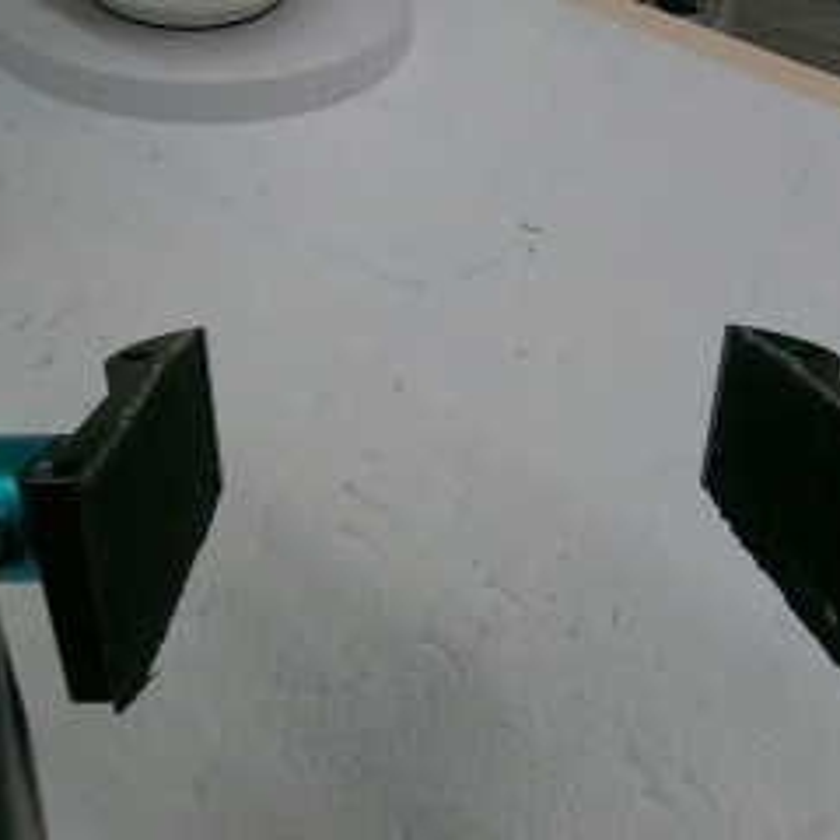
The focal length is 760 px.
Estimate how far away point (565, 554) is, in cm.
17.0
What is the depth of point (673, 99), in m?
0.293
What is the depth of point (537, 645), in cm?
15.6
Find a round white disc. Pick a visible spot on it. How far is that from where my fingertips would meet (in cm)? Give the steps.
Where the fingertips would meet: at (461, 463), depth: about 11.2 cm
Round white disc: at (187, 61), depth: about 25.3 cm
Ahead = object depth - fingertip depth = 25.3 - 11.2 = 14.1 cm
Right of the fingertips: about -8.0 cm
Down from the fingertips: about -12.6 cm
Total distance = sqrt(ahead^2 + right^2 + down^2) = sqrt(14.1^2 + (-8.0)^2 + (-12.6)^2) = 20.5 cm
